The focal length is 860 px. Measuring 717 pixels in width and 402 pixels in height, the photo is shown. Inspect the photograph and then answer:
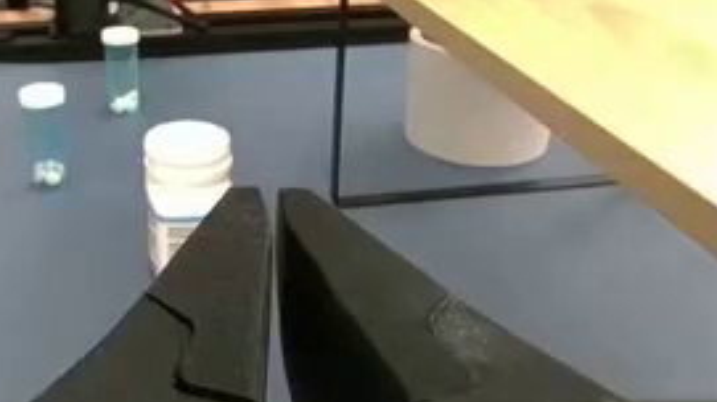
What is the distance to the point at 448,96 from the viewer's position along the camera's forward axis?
0.548 m

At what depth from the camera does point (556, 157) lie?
1.917 ft

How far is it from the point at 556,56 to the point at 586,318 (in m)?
0.168

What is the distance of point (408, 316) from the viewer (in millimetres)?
75

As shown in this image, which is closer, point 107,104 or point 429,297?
point 429,297

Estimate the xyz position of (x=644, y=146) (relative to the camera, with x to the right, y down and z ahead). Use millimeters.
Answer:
(73, -15, 240)

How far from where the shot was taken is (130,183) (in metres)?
0.518

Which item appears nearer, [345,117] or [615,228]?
[615,228]

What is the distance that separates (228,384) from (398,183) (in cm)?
48.0

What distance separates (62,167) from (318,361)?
1.510ft

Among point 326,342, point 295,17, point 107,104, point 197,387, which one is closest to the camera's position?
point 197,387

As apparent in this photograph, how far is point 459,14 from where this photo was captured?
1.131 feet

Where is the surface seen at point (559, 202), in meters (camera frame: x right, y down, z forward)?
(0.114, -0.001, 0.534)

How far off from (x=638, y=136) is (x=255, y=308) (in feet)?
0.631

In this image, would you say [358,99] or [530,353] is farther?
[358,99]

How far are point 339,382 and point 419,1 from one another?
11.88 inches

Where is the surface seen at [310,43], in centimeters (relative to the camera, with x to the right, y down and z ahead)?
(-4.4, -14.2, 77.1)

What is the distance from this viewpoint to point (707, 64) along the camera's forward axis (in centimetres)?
30.4

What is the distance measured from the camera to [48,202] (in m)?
0.491

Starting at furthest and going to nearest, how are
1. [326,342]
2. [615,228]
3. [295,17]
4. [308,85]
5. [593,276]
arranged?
[295,17]
[308,85]
[615,228]
[593,276]
[326,342]

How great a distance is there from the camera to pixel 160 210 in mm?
373

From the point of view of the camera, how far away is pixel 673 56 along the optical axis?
12.13 inches

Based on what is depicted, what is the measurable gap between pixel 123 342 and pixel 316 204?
3.8cm
